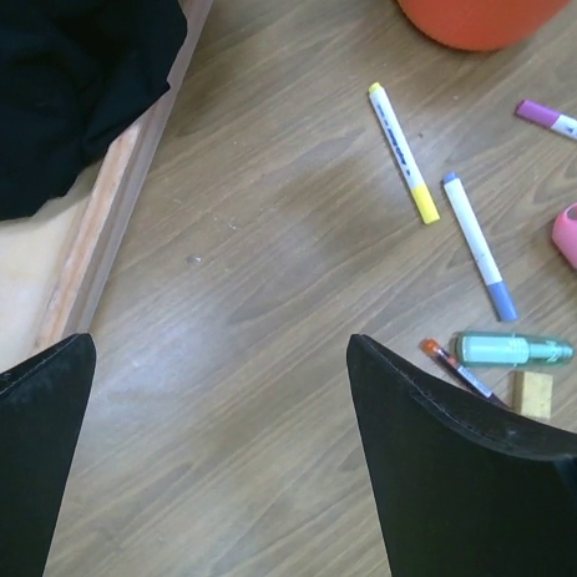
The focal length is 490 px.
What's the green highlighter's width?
24 mm or so.

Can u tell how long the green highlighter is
around 88 mm

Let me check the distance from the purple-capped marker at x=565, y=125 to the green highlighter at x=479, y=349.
About 200 mm, straight-line.

